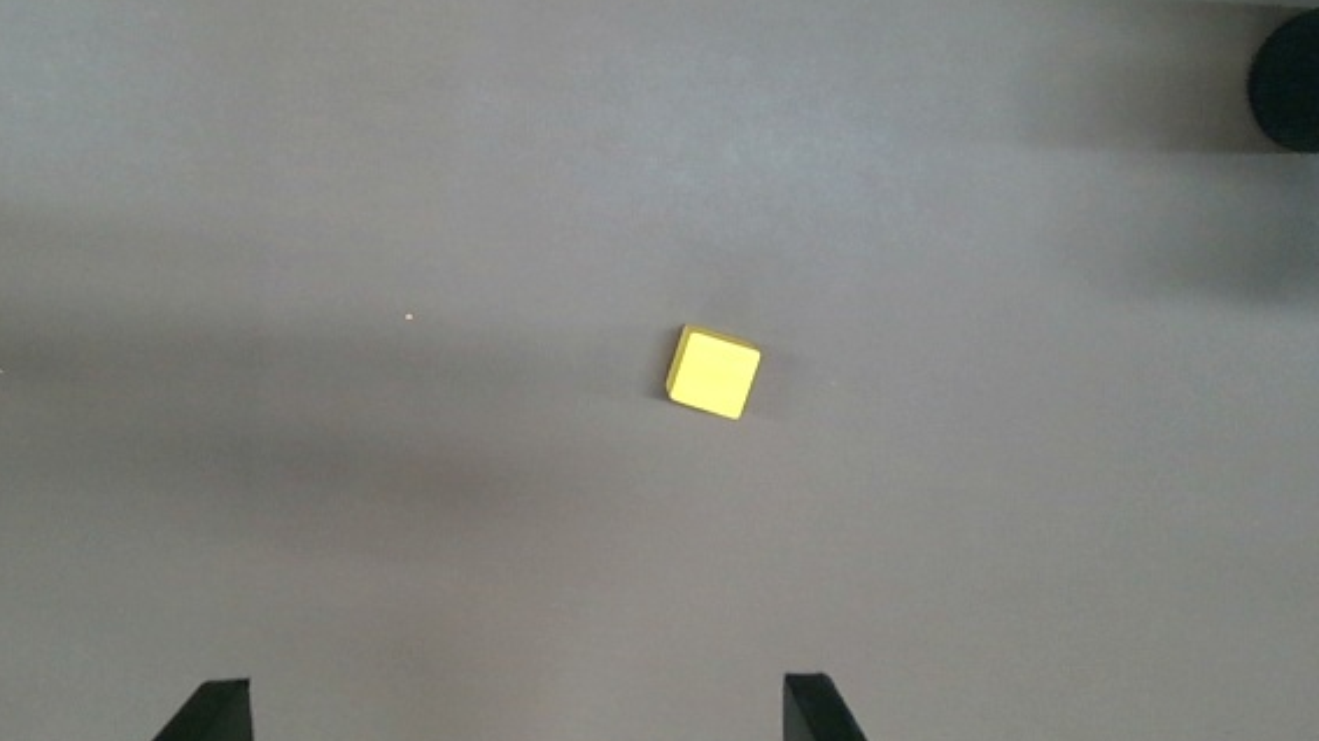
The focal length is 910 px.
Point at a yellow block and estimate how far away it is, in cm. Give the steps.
Location: (709, 378)
Endpoints: (675, 359), (750, 384)
Apparent size = sqrt((750 - 675)^2 + (384 - 359)^2) = 79 px
Physical size ≈ 5.3 cm
Distance from the camera = focal length * physical size / apparent size = 910 * 5.3 / 79 = 61.1 cm
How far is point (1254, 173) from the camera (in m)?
0.618
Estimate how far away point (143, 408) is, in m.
0.677
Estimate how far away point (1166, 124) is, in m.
0.615
